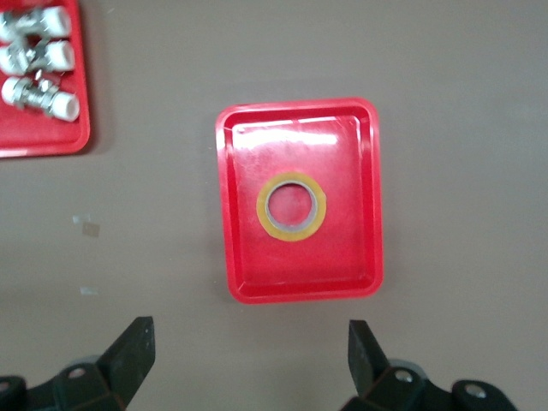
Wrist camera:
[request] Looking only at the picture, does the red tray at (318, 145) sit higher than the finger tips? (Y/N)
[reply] Y
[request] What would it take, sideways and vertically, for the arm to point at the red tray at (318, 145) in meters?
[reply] right 0.088, up 0.118
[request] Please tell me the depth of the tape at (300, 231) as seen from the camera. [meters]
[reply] 0.553
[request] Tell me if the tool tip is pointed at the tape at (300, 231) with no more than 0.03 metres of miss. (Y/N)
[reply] N
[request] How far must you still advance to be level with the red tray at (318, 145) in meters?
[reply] 0.419
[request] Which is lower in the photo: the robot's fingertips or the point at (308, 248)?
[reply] the robot's fingertips
